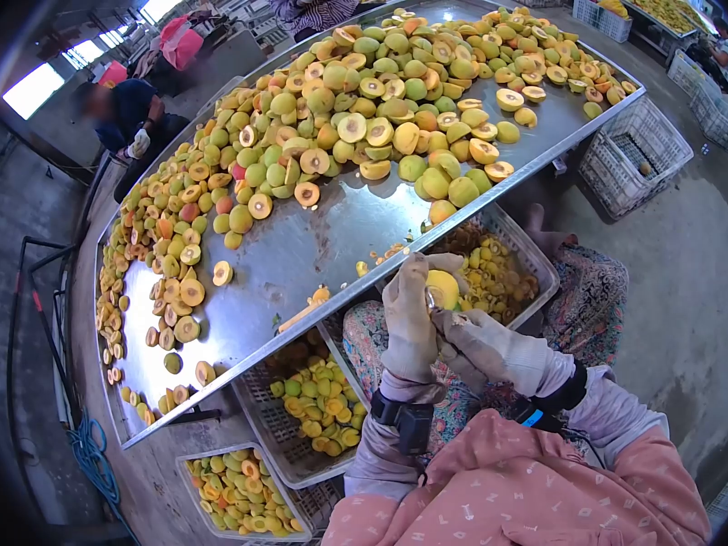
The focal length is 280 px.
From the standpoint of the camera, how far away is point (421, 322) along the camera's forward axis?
0.272 metres

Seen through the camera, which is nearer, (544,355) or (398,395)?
(544,355)

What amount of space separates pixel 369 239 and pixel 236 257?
34.7 cm

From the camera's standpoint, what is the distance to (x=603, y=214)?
727 millimetres

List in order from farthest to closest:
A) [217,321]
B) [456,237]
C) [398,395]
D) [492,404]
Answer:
[456,237] > [217,321] > [492,404] > [398,395]

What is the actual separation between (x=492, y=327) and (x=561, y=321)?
288 millimetres

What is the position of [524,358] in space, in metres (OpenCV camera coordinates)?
(0.161, 0.088, 0.240)

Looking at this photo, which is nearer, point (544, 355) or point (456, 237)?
point (544, 355)

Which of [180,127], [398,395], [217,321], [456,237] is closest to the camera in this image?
[398,395]

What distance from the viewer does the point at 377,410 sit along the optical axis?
307mm

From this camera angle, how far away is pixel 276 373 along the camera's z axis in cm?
84.6

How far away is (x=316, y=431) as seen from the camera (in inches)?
29.50

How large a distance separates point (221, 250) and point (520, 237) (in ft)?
2.466

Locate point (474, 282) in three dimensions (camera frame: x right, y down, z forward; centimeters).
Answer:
(28.0, 2.5, 67.5)

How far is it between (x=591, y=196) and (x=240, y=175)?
3.886 ft

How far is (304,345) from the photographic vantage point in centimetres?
92.3

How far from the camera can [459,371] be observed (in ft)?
0.929

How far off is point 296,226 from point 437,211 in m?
0.315

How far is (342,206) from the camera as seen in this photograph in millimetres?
598

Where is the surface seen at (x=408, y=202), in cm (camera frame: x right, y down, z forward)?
(9.1, -14.4, 55.5)

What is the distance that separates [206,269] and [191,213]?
19.0cm

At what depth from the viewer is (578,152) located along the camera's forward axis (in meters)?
0.735
